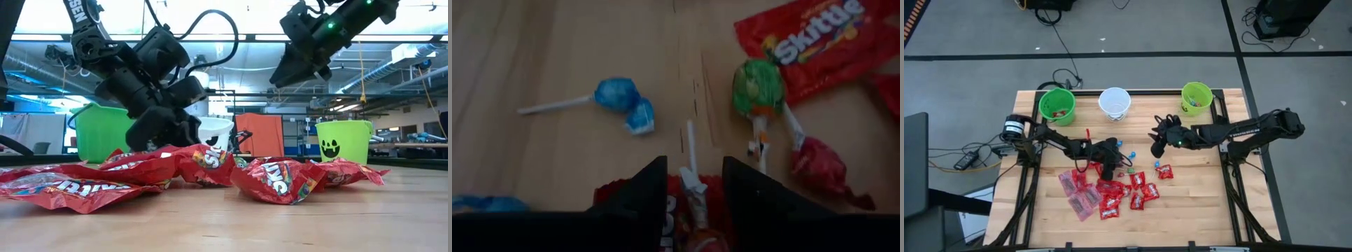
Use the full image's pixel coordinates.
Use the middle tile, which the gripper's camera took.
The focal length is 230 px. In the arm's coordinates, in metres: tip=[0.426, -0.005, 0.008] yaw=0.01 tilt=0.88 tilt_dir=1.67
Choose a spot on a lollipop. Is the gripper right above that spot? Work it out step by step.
Lollipop: pixel (696, 234)
Spot straight below the gripper: (699, 172)
Gap right in the image ≈ -0.001 m
Gap up in the image ≈ -0.030 m
Image right, in the arm's axes = (cos(yaw), sin(yaw)) = (cos(0.01), sin(0.01)) = (1.000, 0.010)
Image up, in the arm's axes = (-sin(yaw), cos(yaw)) = (-0.010, 1.000)
Move = gap right × image right + gap up × image up = -0.001 × (1.000, 0.010) + (-0.030) × (-0.010, 1.000) = (-0.001, -0.030) m
Target = tip + move = (0.426, -0.005) + (-0.001, -0.030) = (0.425, -0.035) m
Length of the move = √((-0.001)² + (-0.030)²) = 0.030 m
Lined up (within 0.02 m)? 0.030 ≥ 0.02, so no
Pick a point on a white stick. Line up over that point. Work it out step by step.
White stick: pixel (692, 151)
Spot straight below the gripper: (699, 172)
Gap right in the image ≈ -0.003 m
Gap up in the image ≈ 0.011 m
Image right, in the arm's axes = (cos(yaw), sin(yaw)) = (cos(0.01), sin(0.01)) = (1.000, 0.010)
Image up, in the arm's axes = (-sin(yaw), cos(yaw)) = (-0.010, 1.000)
Move = gap right × image right + gap up × image up = -0.003 × (1.000, 0.010) + 0.011 × (-0.010, 1.000) = (-0.003, 0.011) m
Target = tip + move = (0.426, -0.005) + (-0.003, 0.011) = (0.423, 0.006) m
Length of the move = √((-0.003)² + 0.011²) = 0.011 m
Lined up to begin with (within 0.02 m)? 0.011 < 0.02, so yes
